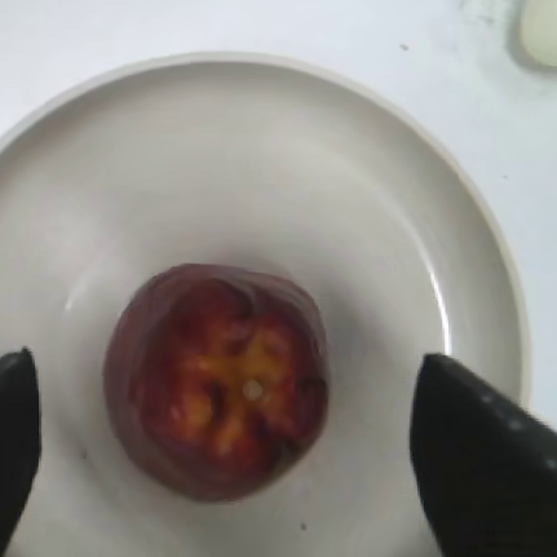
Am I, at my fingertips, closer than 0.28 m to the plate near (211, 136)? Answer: yep
